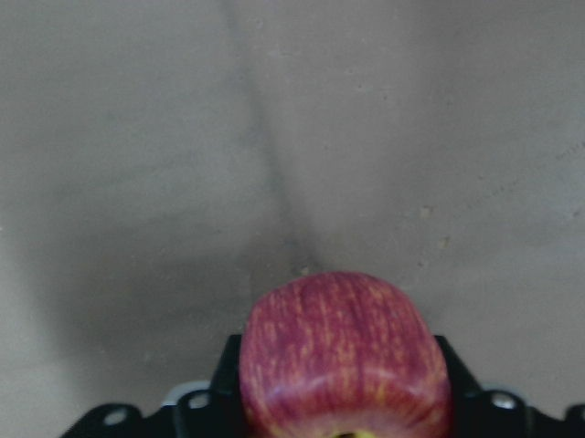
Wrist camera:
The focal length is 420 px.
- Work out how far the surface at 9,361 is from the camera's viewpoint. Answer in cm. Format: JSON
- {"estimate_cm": 16.2}
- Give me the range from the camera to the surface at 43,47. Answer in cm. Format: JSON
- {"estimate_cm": 14.1}
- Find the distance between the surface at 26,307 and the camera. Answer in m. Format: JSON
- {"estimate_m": 0.158}
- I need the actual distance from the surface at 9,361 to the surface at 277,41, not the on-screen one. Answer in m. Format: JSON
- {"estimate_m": 0.156}
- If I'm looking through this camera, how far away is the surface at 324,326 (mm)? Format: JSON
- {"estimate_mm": 116}
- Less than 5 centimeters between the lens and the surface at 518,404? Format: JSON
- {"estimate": false}
